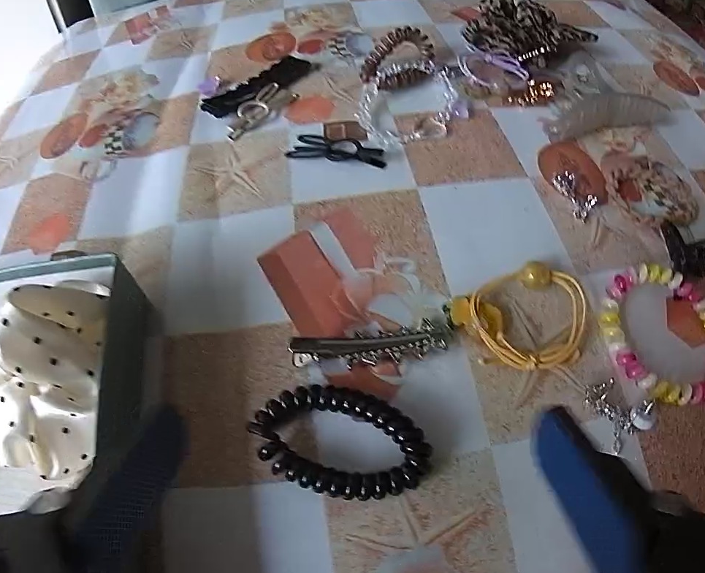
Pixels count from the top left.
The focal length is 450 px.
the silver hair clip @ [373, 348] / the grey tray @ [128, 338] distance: 9.8 centimetres
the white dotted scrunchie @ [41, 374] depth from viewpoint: 12.8 centimetres
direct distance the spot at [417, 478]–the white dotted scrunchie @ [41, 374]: 13.7 centimetres
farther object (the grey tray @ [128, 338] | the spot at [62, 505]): the grey tray @ [128, 338]
